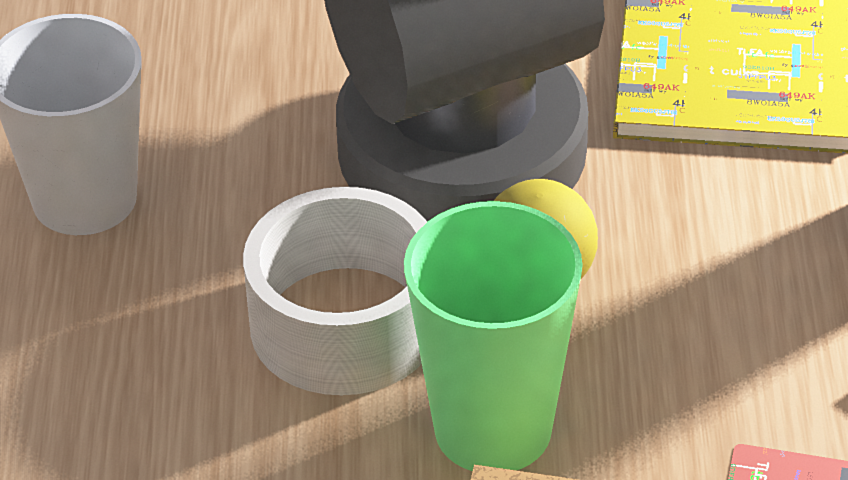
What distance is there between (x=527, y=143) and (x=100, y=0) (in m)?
0.283

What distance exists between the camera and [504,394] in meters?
1.088

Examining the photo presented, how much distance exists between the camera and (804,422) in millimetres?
1155

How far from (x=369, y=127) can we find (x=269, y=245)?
9.8 centimetres

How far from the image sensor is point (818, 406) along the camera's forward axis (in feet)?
3.811

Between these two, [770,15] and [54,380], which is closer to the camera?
[54,380]

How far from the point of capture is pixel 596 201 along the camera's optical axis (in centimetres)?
126.2

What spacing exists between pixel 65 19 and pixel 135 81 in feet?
0.196

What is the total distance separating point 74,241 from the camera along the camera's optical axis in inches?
49.15

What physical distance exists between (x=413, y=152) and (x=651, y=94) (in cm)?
14.2

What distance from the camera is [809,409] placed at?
1.160 metres

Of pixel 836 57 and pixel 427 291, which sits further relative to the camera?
pixel 836 57

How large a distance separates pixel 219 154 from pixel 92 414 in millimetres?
184

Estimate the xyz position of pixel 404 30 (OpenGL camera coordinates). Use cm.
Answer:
(-0.9, 9.7, -115.5)

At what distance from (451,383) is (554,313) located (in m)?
0.063

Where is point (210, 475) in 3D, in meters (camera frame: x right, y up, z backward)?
(-0.097, -0.107, -1.139)

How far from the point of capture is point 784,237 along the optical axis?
1.241m

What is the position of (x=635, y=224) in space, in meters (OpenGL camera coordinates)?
(0.106, 0.008, -1.249)

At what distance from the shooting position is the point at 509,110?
4.034 ft

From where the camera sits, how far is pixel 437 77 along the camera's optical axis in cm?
117.2

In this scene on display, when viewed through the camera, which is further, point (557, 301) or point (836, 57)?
point (836, 57)

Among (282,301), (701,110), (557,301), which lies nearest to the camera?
(557,301)

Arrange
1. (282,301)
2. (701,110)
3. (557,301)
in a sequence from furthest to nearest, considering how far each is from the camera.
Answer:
(701,110) → (282,301) → (557,301)
